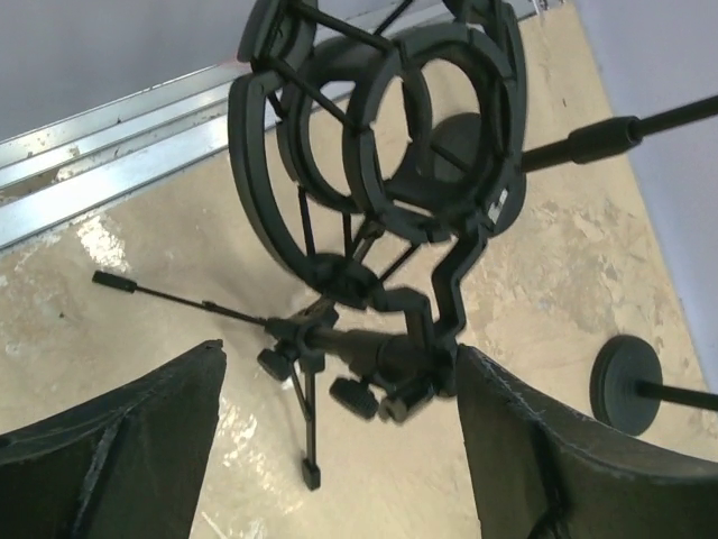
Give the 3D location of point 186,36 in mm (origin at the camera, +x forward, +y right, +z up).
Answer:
(319, -114, 154)

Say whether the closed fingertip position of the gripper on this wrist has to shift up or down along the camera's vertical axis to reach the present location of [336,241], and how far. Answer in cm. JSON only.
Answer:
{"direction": "up", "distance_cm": 4.6}

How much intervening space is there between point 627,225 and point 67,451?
1.902 feet

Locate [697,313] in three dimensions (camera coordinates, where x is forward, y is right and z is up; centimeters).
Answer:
(59.6, 42.7, -5.6)

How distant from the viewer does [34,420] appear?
0.872 ft

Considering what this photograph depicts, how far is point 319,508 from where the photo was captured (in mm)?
344

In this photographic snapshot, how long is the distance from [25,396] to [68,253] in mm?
82

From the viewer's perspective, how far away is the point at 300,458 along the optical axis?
1.111 ft

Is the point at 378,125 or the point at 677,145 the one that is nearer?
the point at 378,125

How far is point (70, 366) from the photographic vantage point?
27.5 cm

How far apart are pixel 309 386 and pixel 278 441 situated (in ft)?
0.14

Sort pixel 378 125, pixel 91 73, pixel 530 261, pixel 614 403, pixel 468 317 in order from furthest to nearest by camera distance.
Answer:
1. pixel 614 403
2. pixel 530 261
3. pixel 468 317
4. pixel 378 125
5. pixel 91 73

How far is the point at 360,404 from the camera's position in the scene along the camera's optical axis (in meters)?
0.19

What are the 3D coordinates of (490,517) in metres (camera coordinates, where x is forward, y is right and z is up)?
(0.106, 0.029, -0.055)

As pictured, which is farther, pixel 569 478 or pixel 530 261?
pixel 530 261

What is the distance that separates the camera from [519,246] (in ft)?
1.47

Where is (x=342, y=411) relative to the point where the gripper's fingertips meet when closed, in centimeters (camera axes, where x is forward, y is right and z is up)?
(20.7, -0.6, -7.9)

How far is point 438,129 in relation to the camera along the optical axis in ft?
1.29

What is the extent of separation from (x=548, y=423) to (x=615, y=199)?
51.3cm

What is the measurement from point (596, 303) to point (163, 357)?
42.3 centimetres

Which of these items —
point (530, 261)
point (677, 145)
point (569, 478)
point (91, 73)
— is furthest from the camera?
point (677, 145)

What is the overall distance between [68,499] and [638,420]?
0.57 m

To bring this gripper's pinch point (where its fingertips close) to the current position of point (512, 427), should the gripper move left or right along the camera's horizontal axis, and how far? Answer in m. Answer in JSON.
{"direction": "right", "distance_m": 0.035}

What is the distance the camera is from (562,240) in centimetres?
47.7

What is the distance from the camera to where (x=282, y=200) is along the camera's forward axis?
1.111ft

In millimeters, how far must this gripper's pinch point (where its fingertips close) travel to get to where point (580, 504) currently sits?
91

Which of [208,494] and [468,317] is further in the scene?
[468,317]
